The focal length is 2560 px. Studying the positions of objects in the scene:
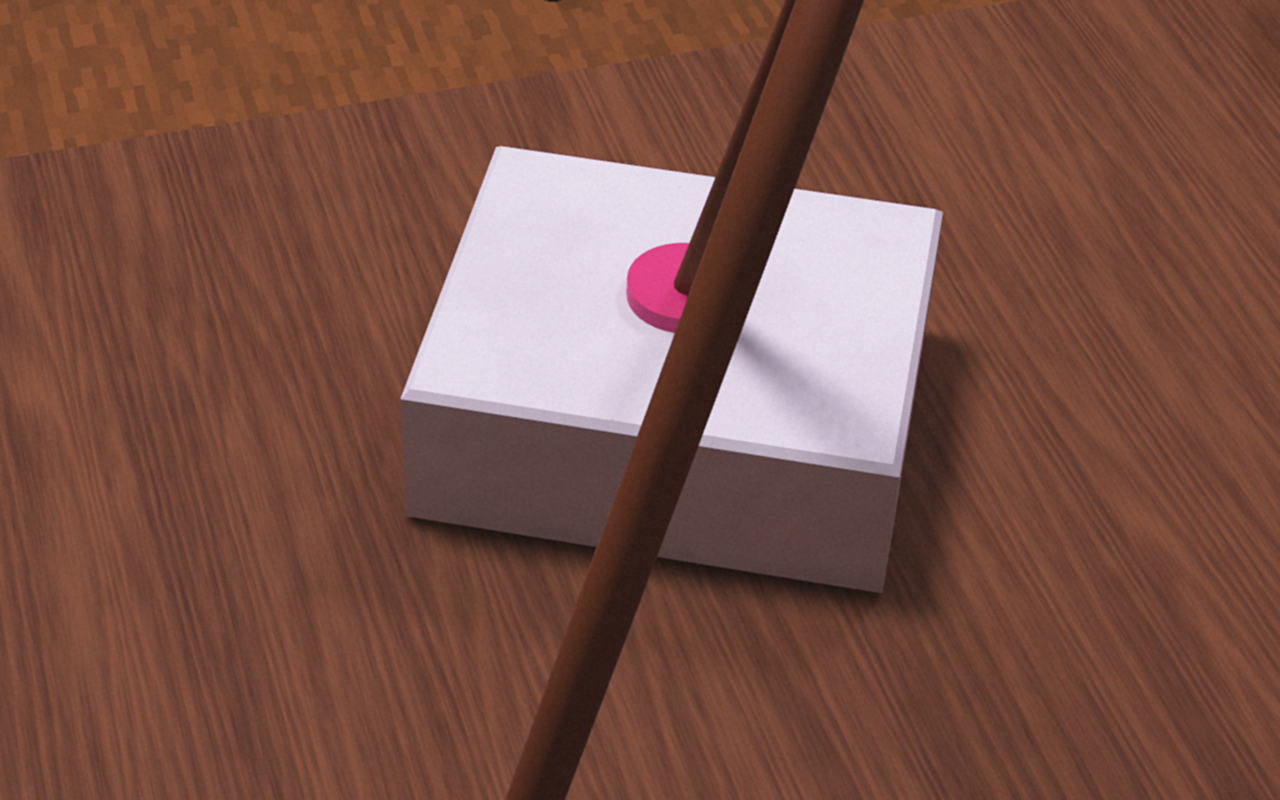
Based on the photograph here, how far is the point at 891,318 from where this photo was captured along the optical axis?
0.65 meters

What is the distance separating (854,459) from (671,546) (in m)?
0.06

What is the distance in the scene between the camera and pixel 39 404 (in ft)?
2.23

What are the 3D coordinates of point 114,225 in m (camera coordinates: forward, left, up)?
(0.735, 0.151, 0.050)

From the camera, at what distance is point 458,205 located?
0.75m

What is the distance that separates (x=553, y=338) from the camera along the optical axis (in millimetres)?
639

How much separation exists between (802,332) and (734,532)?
5.4cm

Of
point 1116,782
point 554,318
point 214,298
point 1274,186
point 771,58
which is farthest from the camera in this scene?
point 1274,186

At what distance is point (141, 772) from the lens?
591 millimetres

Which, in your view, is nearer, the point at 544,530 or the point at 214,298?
the point at 544,530

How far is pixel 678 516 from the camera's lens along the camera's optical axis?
0.63m

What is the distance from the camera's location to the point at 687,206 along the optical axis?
0.68m

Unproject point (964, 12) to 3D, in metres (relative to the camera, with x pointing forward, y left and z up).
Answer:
(0.829, -0.105, 0.125)

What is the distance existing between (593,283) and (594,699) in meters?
0.32

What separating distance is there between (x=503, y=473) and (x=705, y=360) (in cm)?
32.1

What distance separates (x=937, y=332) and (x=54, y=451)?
0.794 feet

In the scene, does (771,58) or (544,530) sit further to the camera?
(544,530)

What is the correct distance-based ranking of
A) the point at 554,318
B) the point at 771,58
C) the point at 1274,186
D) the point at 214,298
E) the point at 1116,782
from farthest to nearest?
the point at 1274,186, the point at 214,298, the point at 554,318, the point at 1116,782, the point at 771,58

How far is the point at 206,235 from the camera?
73.3 cm

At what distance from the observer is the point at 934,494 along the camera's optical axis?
0.67 m

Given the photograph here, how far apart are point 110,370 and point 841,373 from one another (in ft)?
0.66

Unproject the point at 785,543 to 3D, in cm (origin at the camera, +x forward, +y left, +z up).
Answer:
(63.3, -3.6, -3.5)
